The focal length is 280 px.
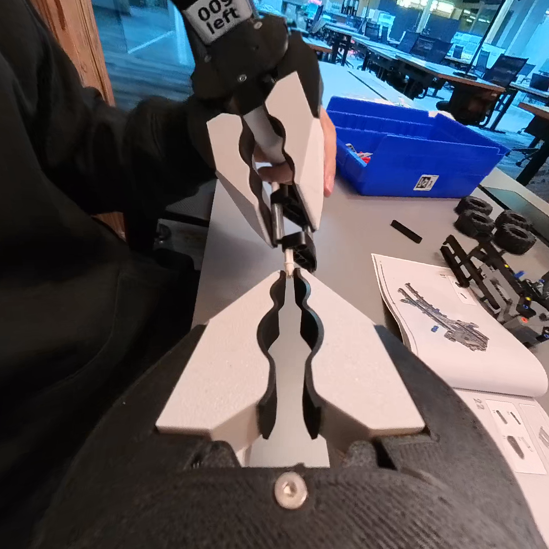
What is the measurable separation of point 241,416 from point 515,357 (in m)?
0.290

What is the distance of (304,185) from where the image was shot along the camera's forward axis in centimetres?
15.9

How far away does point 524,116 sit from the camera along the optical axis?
488.2cm

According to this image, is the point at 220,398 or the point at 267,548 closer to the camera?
the point at 267,548

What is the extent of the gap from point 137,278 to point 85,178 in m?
0.120

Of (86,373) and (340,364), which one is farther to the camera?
(86,373)

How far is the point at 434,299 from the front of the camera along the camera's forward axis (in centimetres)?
31.6

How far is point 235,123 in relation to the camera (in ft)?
0.628

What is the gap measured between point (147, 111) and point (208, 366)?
0.956ft

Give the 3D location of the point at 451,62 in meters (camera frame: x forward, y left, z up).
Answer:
(4.366, -2.708, 3.184)

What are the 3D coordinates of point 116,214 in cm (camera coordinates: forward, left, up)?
(73.1, 39.1, 14.2)

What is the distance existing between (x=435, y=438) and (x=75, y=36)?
935mm

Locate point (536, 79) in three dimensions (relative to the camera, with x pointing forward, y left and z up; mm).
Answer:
(4146, -3879, 2848)

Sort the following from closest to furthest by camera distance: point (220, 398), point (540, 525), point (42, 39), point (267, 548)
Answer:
point (267, 548)
point (220, 398)
point (540, 525)
point (42, 39)

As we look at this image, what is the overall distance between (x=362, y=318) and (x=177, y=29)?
21.456 feet

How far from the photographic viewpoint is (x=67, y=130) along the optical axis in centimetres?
27.6

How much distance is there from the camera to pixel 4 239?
0.611 ft

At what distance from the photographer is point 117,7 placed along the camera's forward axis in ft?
14.431

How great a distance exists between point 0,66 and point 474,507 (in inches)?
11.33

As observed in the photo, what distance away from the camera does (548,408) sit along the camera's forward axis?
0.755 ft

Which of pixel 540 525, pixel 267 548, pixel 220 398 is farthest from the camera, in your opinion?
pixel 540 525

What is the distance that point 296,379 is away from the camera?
221 mm

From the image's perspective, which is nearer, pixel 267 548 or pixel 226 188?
pixel 267 548
